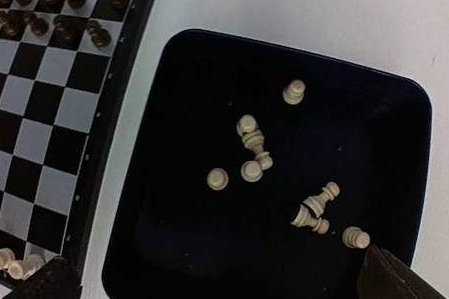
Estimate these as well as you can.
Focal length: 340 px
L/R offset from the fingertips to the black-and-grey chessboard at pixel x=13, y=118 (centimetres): left: 17.0
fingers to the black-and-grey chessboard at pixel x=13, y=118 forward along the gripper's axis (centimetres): 16.1
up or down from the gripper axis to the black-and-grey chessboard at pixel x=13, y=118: down
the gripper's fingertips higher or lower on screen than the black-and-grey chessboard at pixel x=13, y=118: lower
